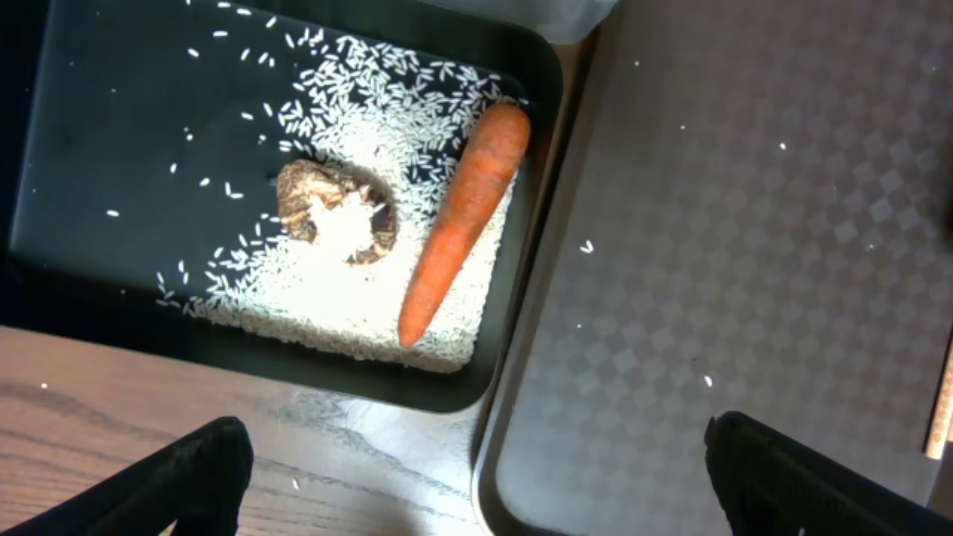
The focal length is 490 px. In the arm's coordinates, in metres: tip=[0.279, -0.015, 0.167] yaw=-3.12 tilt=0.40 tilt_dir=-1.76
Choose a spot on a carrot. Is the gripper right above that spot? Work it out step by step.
Carrot: pixel (498, 142)
Going straight down, the gripper lands at: (451, 309)
Gap right in the image ≈ 0.021 m
Gap up in the image ≈ 0.085 m
Image right, in the arm's axes = (cos(yaw), sin(yaw)) = (cos(-3.12), sin(-3.12)) = (-1.000, -0.022)
Image up, in the arm's axes = (-sin(yaw), cos(yaw)) = (0.022, -1.000)
Move = gap right × image right + gap up × image up = 0.021 × (-1.000, -0.022) + 0.085 × (0.022, -1.000) = (-0.019, -0.085) m
New position = tip + move = (0.279, -0.015) + (-0.019, -0.085) = (0.260, -0.100) m
Distance to move = √((-0.019)² + (-0.085)²) = 0.087 m
Lined up (within 0.02 m)? 0.087 ≥ 0.02, so no
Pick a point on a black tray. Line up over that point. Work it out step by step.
Black tray: pixel (61, 285)
Going straight down, the gripper lands at: (451, 309)
Gap right in the image ≈ -0.206 m
Gap up in the image ≈ 0.012 m
Image right, in the arm's axes = (cos(yaw), sin(yaw)) = (cos(-3.12), sin(-3.12)) = (-1.000, -0.022)
Image up, in the arm's axes = (-sin(yaw), cos(yaw)) = (0.022, -1.000)
Move = gap right × image right + gap up × image up = -0.206 × (-1.000, -0.022) + 0.012 × (0.022, -1.000) = (0.206, -0.007) m
New position = tip + move = (0.279, -0.015) + (0.206, -0.007) = (0.485, -0.022) m
Distance to move = √(0.206² + (-0.007)²) = 0.206 m
Lined up to begin with (within 0.02 m)? 0.206 ≥ 0.02, so no
